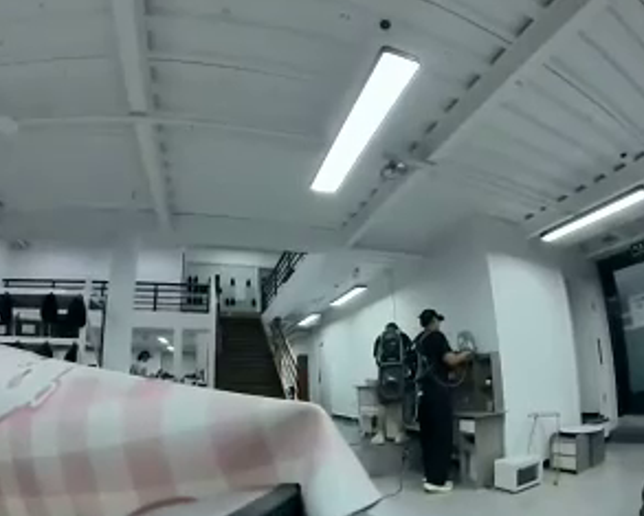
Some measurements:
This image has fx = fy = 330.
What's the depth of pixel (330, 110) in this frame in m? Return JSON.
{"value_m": 2.27}
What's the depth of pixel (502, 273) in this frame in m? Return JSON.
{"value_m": 3.34}
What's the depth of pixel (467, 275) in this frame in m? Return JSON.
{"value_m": 3.54}
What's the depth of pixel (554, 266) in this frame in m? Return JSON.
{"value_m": 3.76}
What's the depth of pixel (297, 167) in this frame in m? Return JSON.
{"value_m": 2.87}
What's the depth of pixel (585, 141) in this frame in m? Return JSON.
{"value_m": 2.42}
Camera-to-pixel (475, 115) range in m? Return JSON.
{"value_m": 2.07}
